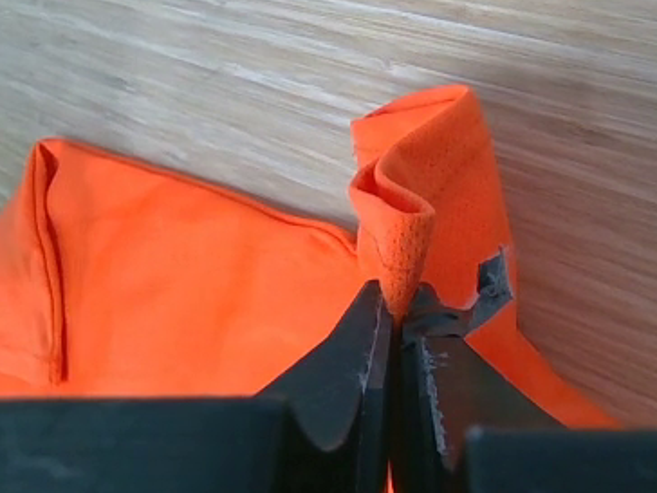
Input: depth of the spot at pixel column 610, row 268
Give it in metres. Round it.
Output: Somewhere near 0.21 m.
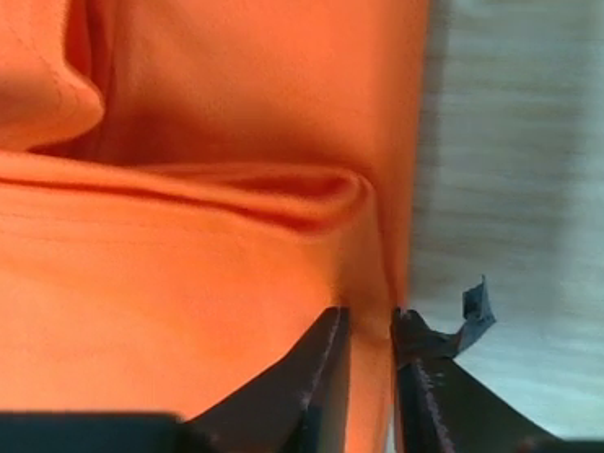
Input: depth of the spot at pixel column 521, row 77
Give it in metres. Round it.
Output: Somewhere near 0.12 m.
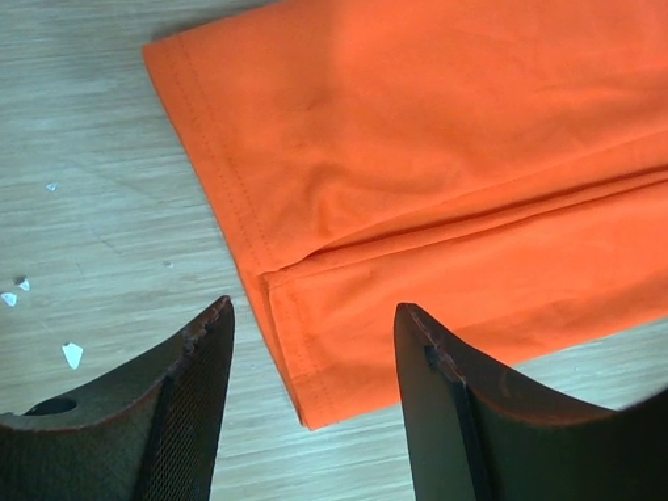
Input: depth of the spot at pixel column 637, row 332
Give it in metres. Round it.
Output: Somewhere near 0.33 m.
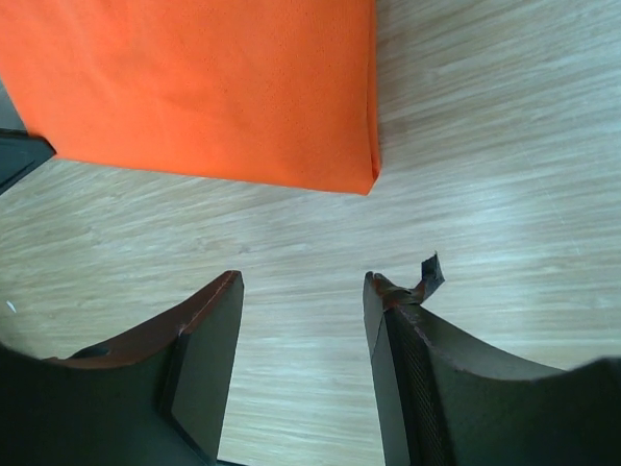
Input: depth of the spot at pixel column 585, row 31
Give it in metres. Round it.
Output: Somewhere near 0.14 m.
